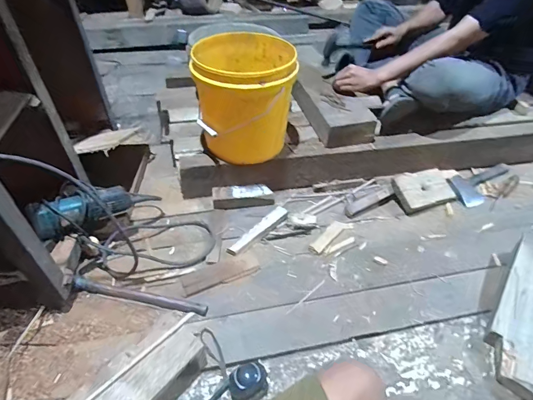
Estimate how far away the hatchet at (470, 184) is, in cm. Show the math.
Endpoints: (448, 184), (509, 169)
True span ≈ 19.4 cm
Apparent span = √((509 - 448)² + (184 - 169)²) = 63 px
Focal length ≈ 360 px
Depth = focal length × true span / apparent span = 360 × 19.4 / 63 = 110.9 cm
